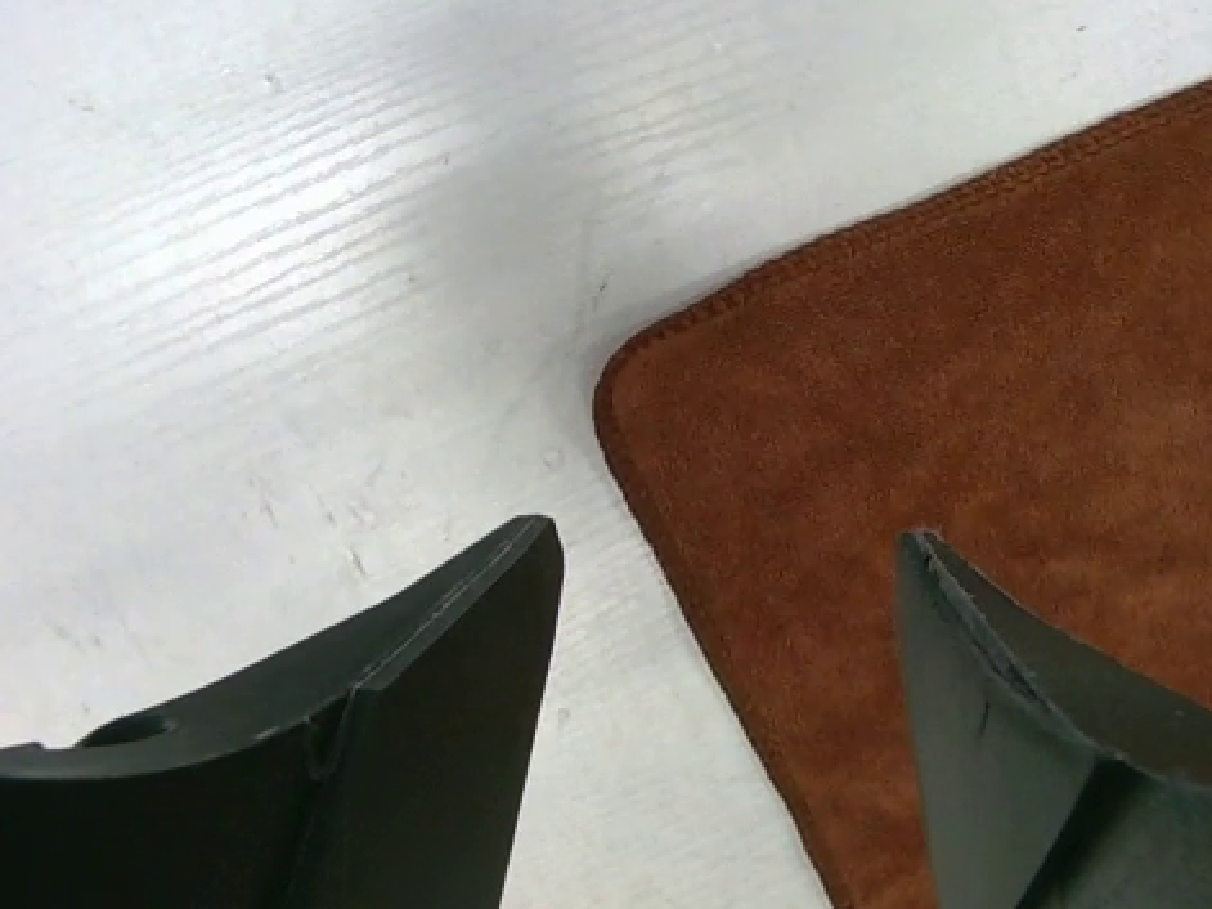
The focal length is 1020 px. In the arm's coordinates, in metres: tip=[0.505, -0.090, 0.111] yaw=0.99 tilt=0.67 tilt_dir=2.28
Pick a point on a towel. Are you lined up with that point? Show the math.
Towel: at (1174, 395)
Where the gripper would land if it went straight down: (657, 411)
Error right in the image ~ 0.135 m
Error up in the image ~ -0.002 m
Image right, in the arm's axes = (cos(yaw), sin(yaw)) = (cos(0.99), sin(0.99)) = (0.549, 0.836)
Image up, in the arm's axes = (-sin(yaw), cos(yaw)) = (-0.836, 0.549)
Move = error right * image right + error up * image up = 0.135 * (0.549, 0.836) + (-0.002) * (-0.836, 0.549) = (0.076, 0.112) m
New position = tip + move = (0.505, -0.090) + (0.076, 0.112) = (0.581, 0.022) m
Distance to move = sqrt(0.076**2 + 0.112**2) = 0.135 m
Lined up (within 0.02 m)? 0.135 >= 0.02, so no
